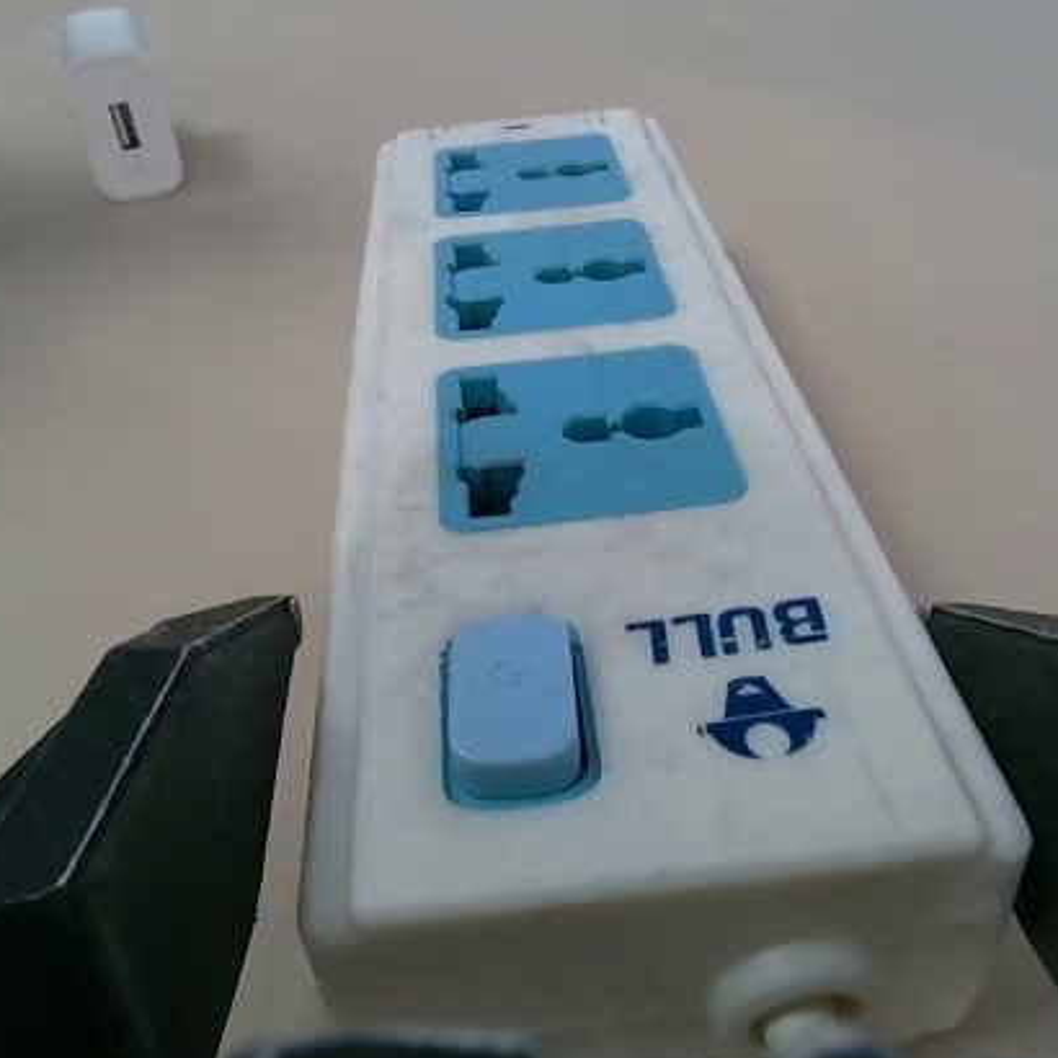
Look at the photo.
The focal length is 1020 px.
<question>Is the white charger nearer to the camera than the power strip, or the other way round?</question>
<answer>the power strip</answer>
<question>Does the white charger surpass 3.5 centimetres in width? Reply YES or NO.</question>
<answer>NO</answer>
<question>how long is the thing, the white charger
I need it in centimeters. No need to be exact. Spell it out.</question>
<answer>five centimetres</answer>
